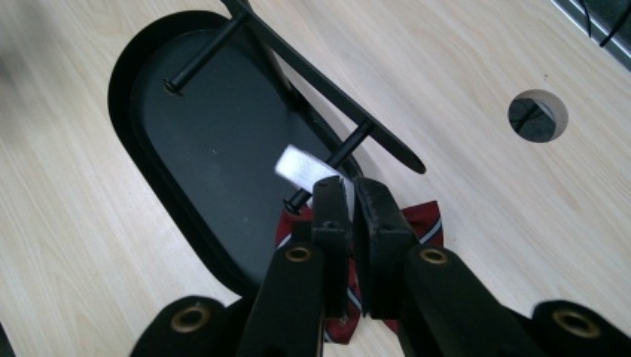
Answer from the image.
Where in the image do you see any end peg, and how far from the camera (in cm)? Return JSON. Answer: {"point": [348, 148], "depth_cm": 9.7}
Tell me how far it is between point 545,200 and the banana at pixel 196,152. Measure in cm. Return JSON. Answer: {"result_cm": null}
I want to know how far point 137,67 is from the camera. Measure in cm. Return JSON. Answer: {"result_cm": 33.1}
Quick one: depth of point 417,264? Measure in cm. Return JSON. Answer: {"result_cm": 6.7}
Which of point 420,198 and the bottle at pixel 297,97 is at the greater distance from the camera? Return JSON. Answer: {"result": null}
